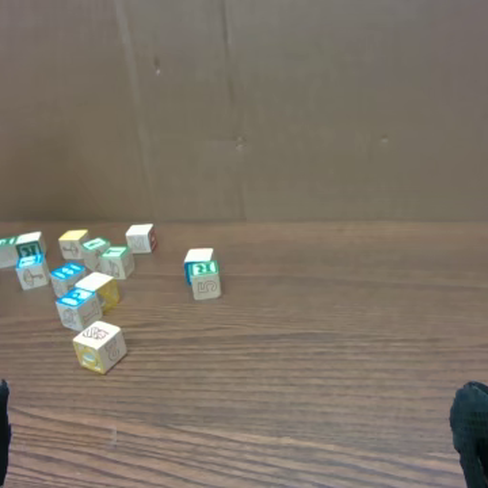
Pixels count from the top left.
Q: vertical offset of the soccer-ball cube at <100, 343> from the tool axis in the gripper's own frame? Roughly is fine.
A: down by 6 inches
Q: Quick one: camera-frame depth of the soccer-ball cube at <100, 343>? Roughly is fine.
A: 15 inches
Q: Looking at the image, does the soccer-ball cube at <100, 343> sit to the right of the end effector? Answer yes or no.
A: no
